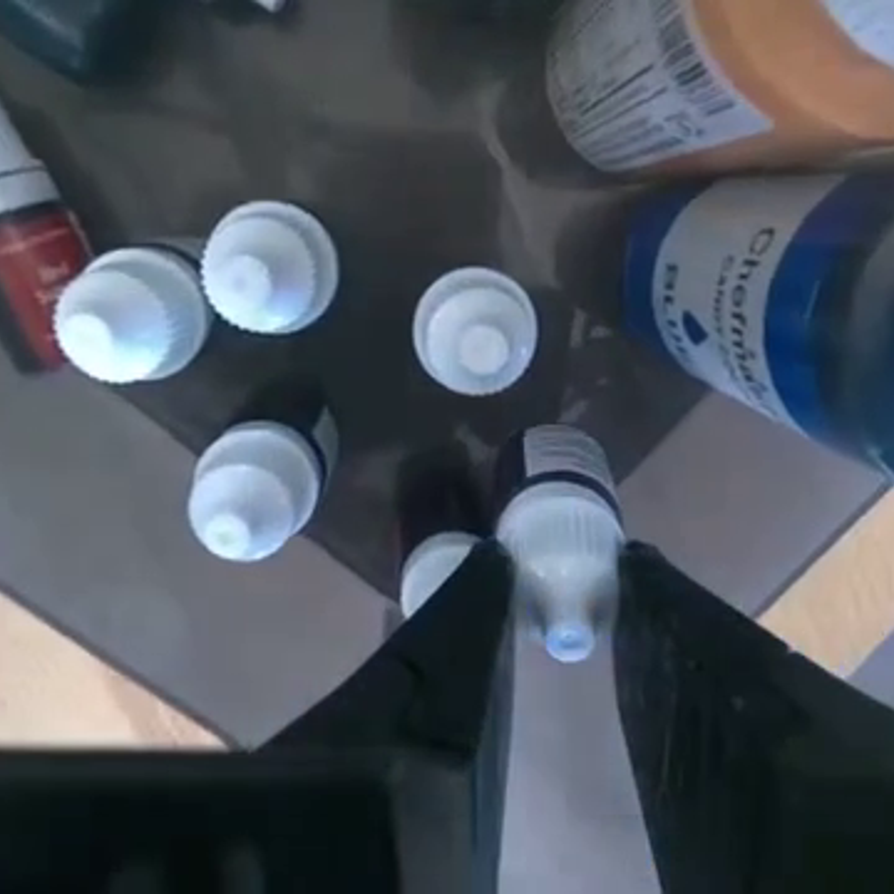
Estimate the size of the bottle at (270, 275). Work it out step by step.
Real span ≈ 1.6 cm
Edges: (270, 202), (270, 334)
Span in the image = 334 - 202 = 132 px
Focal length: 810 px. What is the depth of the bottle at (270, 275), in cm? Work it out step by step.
Depth = focal length · real span / span in the image = 810 · 1.6 / 132 = 9.8 cm
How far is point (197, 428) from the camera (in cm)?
14.7
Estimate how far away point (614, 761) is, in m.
0.177
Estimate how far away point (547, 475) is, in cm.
11.4
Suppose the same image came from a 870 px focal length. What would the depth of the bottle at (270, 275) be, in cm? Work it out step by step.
Depth = focal length · real span / span in the image = 870 · 1.6 / 132 = 10.5 cm
